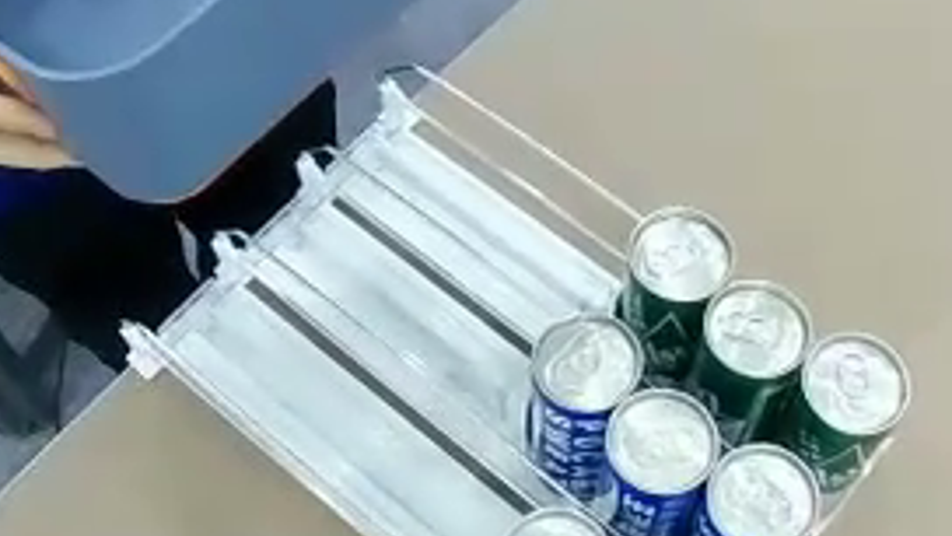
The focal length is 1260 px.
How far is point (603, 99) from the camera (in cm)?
79.8
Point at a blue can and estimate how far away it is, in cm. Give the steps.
Location: (663, 446)
Opposite edges: (607, 457), (700, 488)
Size in the image = sqrt((700 - 607)**2 + (488 - 457)**2) = 98 px
True size ~ 4.4 cm
Depth = focal length * true size / size in the image = 1260 * 4.4 / 98 = 56.6 cm
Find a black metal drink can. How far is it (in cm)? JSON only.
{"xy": [677, 253], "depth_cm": 59.5}
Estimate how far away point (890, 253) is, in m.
0.737
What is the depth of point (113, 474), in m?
0.740
